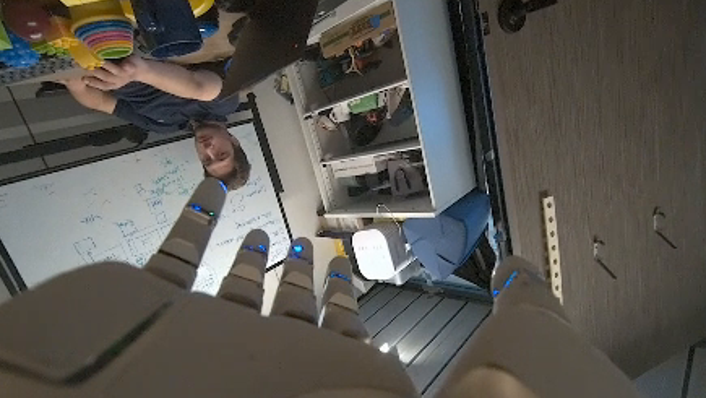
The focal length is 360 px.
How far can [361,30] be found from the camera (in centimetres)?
171.2

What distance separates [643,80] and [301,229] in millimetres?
1863

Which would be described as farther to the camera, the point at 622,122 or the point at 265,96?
the point at 265,96

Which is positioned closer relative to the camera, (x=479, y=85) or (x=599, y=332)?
(x=599, y=332)

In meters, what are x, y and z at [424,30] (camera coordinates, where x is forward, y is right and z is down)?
(1.654, 0.323, -0.683)

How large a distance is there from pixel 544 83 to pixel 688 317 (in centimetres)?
130.0

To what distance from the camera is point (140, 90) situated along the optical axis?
1.305m

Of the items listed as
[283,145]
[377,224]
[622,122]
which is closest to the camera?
[622,122]

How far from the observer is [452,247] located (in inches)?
69.49

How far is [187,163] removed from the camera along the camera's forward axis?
70.57 inches

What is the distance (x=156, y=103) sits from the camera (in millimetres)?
1363

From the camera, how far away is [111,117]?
66.68 inches

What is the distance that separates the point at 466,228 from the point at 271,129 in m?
1.275

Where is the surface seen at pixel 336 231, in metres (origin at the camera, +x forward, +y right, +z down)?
(2.393, -0.102, 0.209)

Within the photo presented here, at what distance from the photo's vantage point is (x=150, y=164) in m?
1.693

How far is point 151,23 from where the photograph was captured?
536 millimetres

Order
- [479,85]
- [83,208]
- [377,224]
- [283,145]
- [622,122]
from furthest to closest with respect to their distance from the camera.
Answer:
[283,145]
[377,224]
[479,85]
[83,208]
[622,122]

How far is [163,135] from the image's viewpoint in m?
1.730

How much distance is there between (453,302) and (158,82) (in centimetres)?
202.6

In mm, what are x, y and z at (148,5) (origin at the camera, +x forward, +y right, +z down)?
(537, -280, -243)

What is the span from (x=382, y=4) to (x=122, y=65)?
44.32 inches

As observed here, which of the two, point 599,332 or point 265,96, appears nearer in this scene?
point 599,332

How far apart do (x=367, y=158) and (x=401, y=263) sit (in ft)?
1.951
